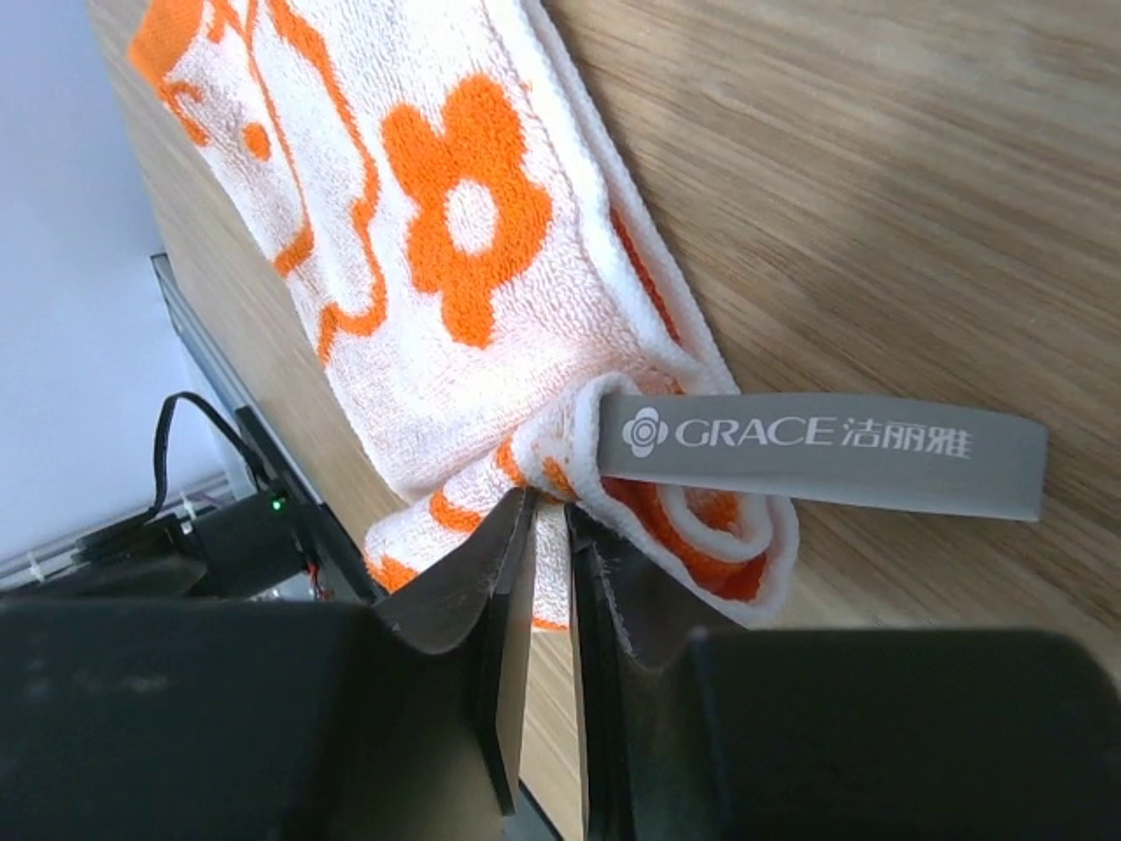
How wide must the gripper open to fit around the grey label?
1.4 cm
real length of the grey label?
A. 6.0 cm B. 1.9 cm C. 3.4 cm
A
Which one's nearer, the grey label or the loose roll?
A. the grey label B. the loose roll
A
